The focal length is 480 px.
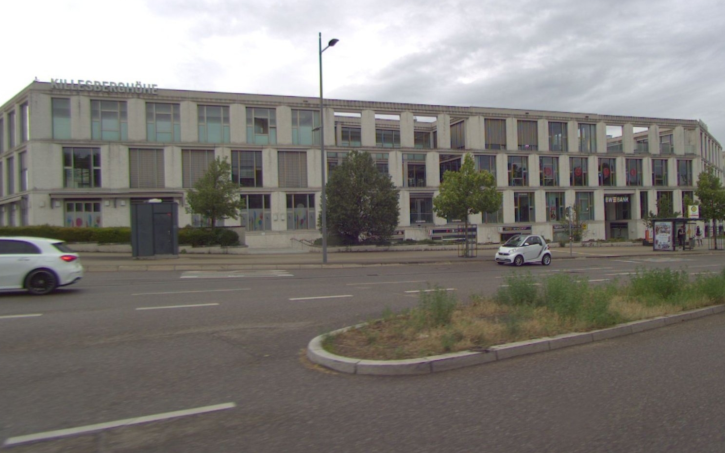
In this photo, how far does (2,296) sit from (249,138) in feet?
117

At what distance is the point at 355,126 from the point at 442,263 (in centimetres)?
3812

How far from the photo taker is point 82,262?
1292 cm

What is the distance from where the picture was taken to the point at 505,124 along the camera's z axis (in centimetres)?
5285

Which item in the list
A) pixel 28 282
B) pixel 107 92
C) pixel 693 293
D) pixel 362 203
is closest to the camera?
pixel 693 293

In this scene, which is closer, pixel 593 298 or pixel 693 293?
pixel 593 298

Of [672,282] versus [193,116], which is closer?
[672,282]

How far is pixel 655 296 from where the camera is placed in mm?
8527

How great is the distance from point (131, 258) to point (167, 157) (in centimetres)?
2388

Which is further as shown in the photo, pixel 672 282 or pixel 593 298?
pixel 672 282

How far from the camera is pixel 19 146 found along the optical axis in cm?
4349

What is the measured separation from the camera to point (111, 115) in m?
42.7

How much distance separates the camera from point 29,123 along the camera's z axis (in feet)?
134

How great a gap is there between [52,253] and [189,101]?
3422cm

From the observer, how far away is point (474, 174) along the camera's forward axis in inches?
1048

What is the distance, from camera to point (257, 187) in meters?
45.6

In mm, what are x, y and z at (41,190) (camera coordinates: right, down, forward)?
(-26248, -2854, 40939)

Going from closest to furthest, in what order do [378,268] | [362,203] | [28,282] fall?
1. [28,282]
2. [378,268]
3. [362,203]

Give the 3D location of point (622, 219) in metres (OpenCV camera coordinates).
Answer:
(33.48, -0.89, 59.61)

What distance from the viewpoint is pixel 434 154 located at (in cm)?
5045

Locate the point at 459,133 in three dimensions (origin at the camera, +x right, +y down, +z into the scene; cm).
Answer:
(1107, -1027, 5393)

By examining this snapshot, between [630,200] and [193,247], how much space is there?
52.4 meters

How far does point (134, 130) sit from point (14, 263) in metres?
33.6
